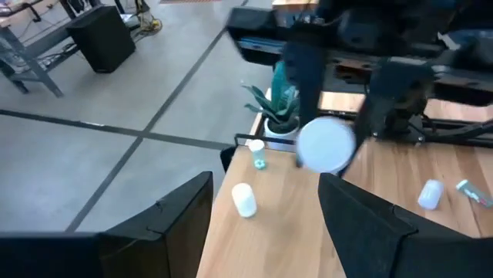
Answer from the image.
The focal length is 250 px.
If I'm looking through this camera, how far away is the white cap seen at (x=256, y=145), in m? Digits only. 0.462
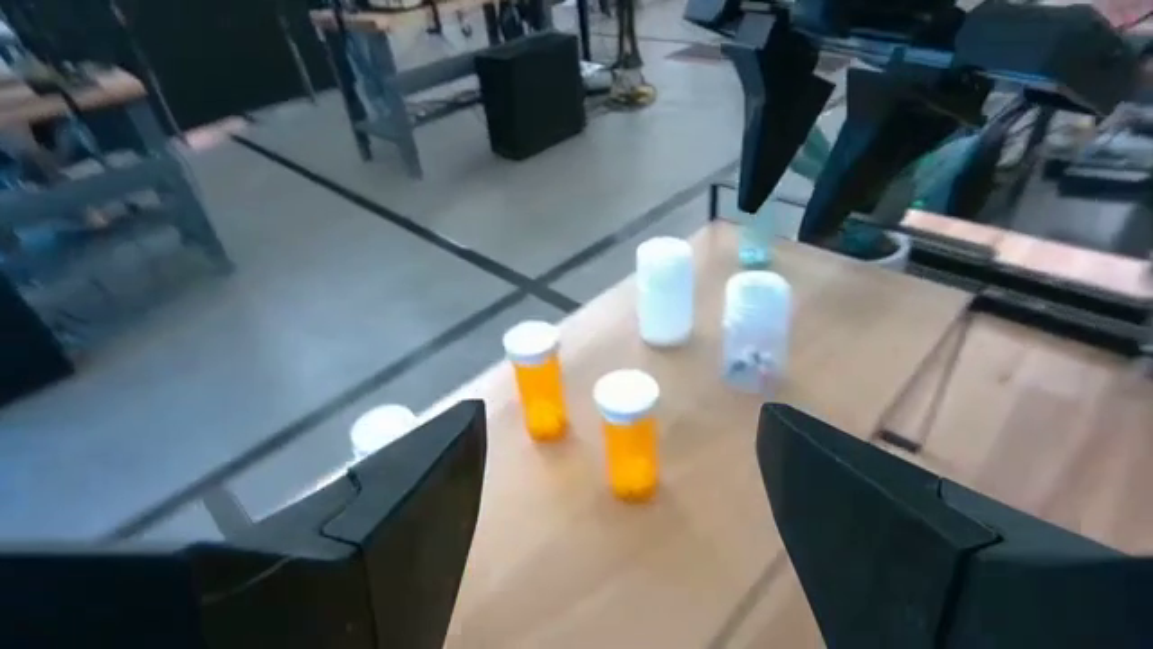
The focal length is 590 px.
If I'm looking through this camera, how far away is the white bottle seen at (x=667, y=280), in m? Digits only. 0.339
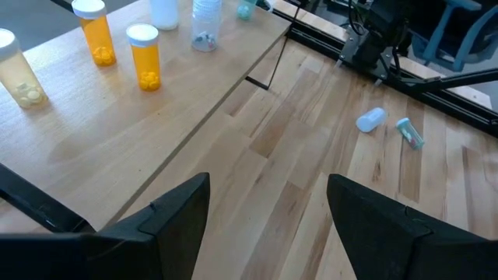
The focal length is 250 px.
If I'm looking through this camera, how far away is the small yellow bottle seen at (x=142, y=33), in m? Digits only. 0.217
